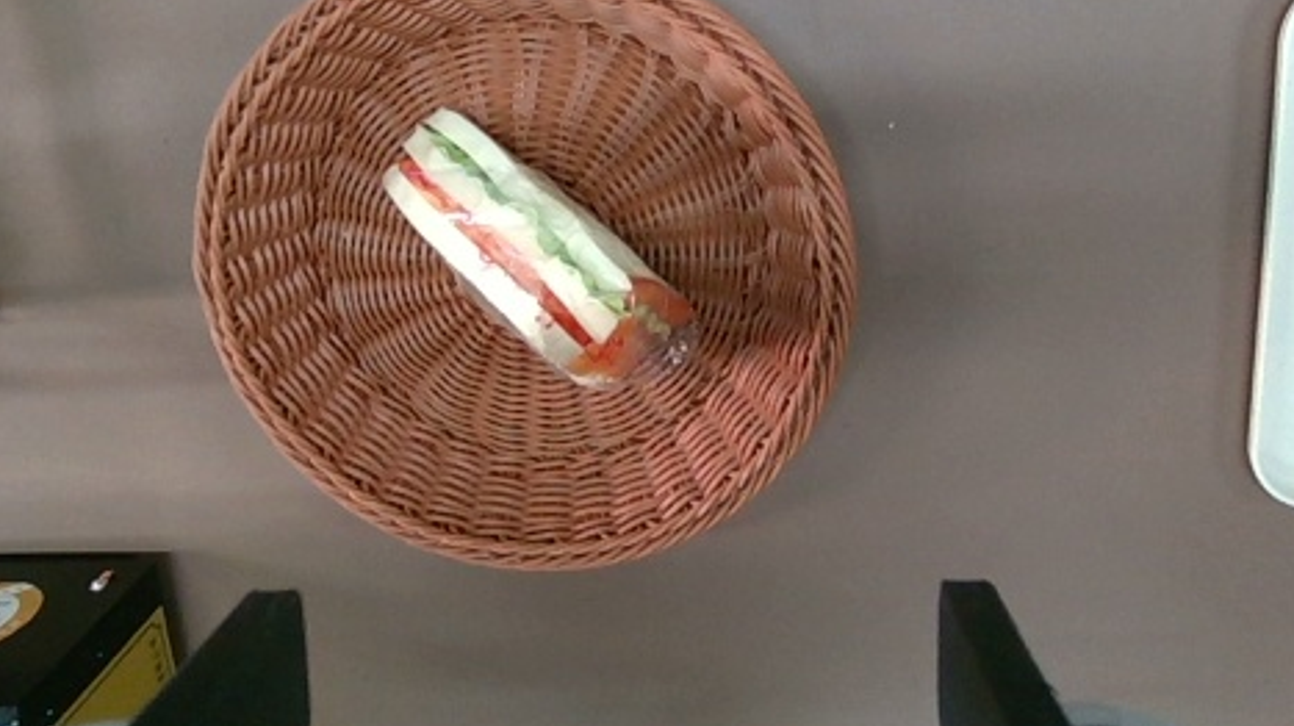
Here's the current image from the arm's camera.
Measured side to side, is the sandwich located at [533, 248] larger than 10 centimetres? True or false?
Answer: False
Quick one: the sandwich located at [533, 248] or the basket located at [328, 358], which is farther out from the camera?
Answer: The basket
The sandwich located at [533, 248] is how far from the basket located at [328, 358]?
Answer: About 16.5 centimetres
